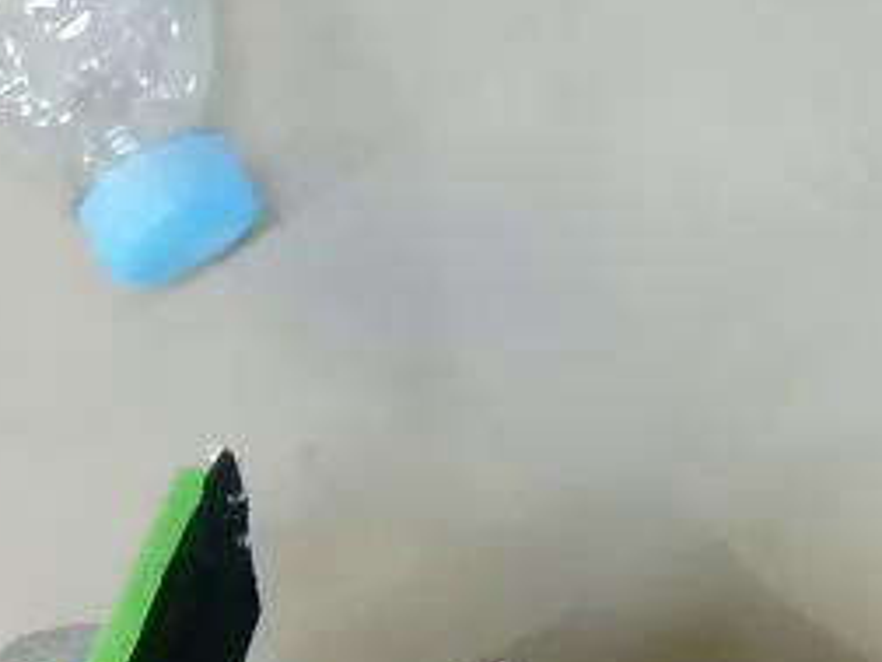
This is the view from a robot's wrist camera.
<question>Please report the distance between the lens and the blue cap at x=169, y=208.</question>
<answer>8.7 inches</answer>
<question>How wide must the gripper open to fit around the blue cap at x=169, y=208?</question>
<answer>1.2 inches</answer>
